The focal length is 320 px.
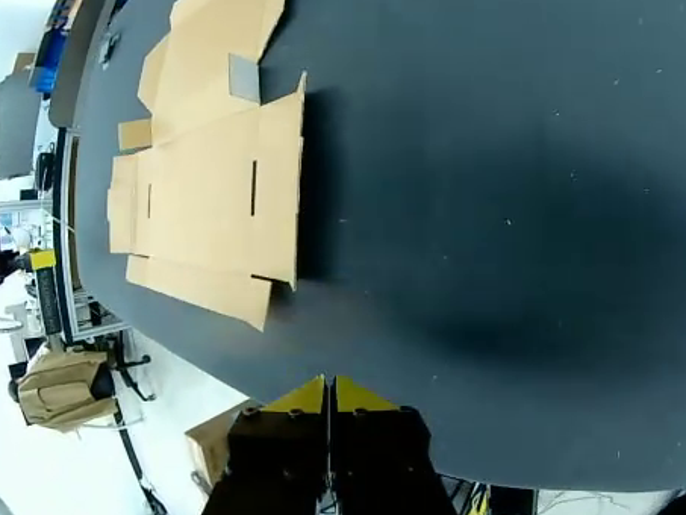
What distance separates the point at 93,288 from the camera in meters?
0.515

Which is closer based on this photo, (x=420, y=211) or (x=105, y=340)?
(x=420, y=211)

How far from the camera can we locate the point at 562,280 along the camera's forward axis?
138 mm

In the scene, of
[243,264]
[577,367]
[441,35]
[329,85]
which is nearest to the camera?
[577,367]

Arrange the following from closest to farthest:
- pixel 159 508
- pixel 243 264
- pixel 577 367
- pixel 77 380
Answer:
pixel 577 367 < pixel 243 264 < pixel 77 380 < pixel 159 508

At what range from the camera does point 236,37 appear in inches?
9.54

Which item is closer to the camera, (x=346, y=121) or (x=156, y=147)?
(x=346, y=121)

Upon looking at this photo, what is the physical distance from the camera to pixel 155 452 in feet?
7.806

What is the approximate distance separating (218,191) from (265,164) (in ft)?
0.201

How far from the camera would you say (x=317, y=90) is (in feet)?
0.669

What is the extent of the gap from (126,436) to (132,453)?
0.306 m

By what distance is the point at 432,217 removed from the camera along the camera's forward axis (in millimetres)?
174

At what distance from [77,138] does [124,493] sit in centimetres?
442.1

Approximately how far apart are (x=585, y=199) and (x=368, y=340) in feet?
0.510

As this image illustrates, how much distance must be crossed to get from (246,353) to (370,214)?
0.166 meters

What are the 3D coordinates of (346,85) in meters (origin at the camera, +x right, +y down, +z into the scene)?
(0.003, -0.115, 0.192)

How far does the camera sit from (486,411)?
0.163 metres

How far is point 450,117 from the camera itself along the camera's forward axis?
0.531 feet

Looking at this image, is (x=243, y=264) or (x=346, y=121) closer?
(x=346, y=121)

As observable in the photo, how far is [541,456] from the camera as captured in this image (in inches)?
5.64

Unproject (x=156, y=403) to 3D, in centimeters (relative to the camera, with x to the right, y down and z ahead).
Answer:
(-151.2, 118.4, 207.8)

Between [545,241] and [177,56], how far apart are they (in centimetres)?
41.8

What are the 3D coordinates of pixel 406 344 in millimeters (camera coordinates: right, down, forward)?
(39, 53, 188)
